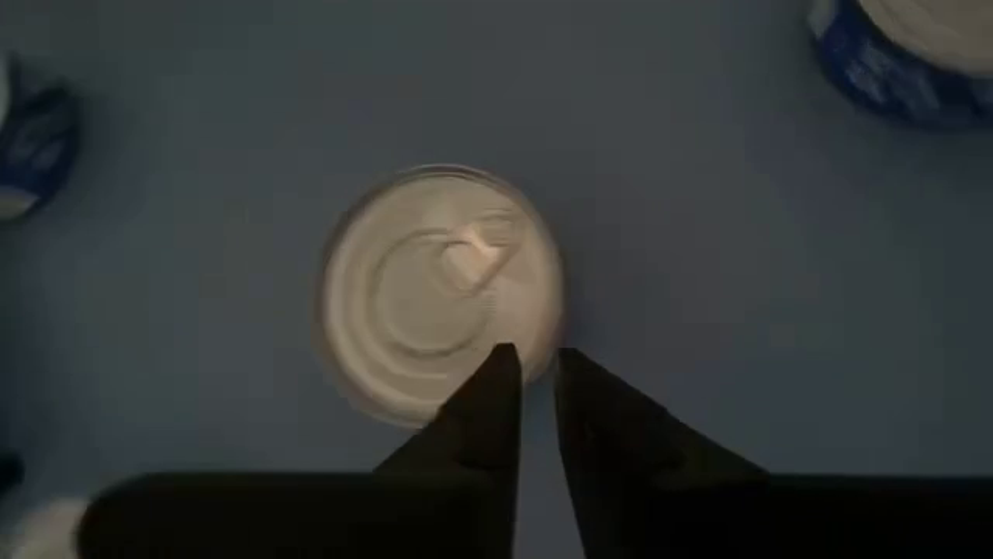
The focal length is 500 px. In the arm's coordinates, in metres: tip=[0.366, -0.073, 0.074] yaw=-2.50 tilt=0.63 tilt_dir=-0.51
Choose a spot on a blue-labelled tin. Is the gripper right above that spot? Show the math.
Blue-labelled tin: pixel (39, 103)
Going straight down, the gripper lands at: (587, 382)
Offset right in the image ~ -0.244 m
Offset up in the image ~ 0.130 m
Image right, in the arm's axes = (cos(yaw), sin(yaw)) = (cos(-2.50), sin(-2.50)) = (-0.801, -0.598)
Image up, in the arm's axes = (-sin(yaw), cos(yaw)) = (0.598, -0.801)
Move = offset right * image right + offset up * image up = -0.244 * (-0.801, -0.598) + 0.130 * (0.598, -0.801) = (0.273, 0.042) m
Goal = tip + move = (0.366, -0.073) + (0.273, 0.042) = (0.639, -0.031) m
Distance to move = sqrt(0.273**2 + 0.042**2) = 0.276 m
Lined up (within 0.02 m)? 0.276 >= 0.02, so no
